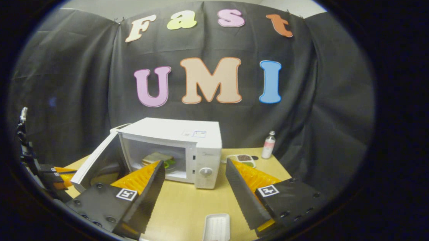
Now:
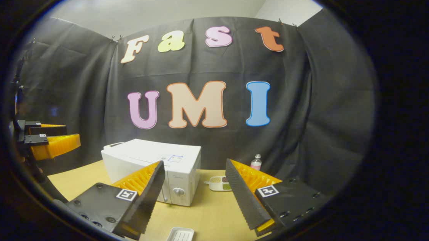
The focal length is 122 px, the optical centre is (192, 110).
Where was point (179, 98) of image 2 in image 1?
[193, 73]
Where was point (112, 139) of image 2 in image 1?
[117, 120]
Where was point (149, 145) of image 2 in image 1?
[164, 122]
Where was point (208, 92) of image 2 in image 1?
[223, 68]
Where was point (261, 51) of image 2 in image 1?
[272, 35]
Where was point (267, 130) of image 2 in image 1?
[278, 108]
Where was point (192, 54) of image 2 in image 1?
[205, 31]
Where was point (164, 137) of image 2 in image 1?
[176, 114]
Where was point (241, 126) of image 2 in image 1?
[254, 103]
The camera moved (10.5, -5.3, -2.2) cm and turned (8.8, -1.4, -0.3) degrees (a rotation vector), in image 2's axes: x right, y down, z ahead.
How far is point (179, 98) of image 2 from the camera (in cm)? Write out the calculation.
Same point in image 1: (193, 73)
Lens distortion: too large to triangulate
Depth by eye: about 76.5 cm
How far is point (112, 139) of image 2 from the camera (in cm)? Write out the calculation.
Same point in image 1: (117, 120)
Lens distortion: too large to triangulate
Depth by eye: about 83.4 cm
